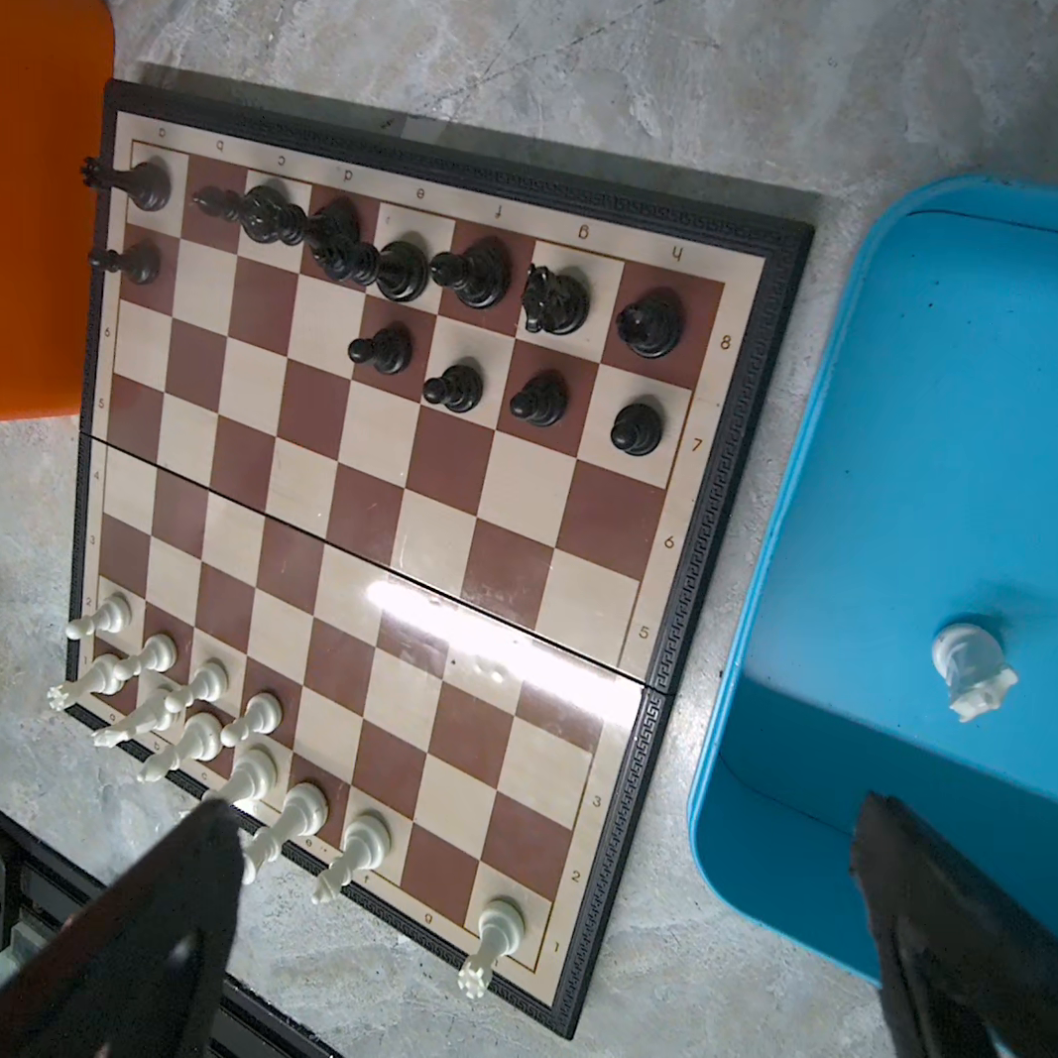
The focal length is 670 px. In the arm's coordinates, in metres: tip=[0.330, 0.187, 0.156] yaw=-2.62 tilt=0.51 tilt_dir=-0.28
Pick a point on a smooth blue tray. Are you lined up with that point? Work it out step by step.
Smooth blue tray: at (1009, 383)
Spot straight below the gripper: (685, 578)
Gap right in the picture: about 0.088 m
Gap up in the picture: about 0.058 m
Picture right, in the arm's axes = (cos(yaw), sin(yaw)) = (cos(-2.62), sin(-2.62)) = (-0.867, -0.498)
Picture up, in the arm's axes = (-sin(yaw), cos(yaw)) = (0.498, -0.867)
Move = gap right * picture right + gap up * picture up = 0.088 * (-0.867, -0.498) + 0.058 * (0.498, -0.867) = (-0.047, -0.094) m
New position = tip + move = (0.330, 0.187) + (-0.047, -0.094) = (0.283, 0.093) m
Length of the move = sqrt((-0.047)^2 + (-0.094)^2) = 0.105 m
Lined up (within 0.02 m)? 0.105 >= 0.02, so no
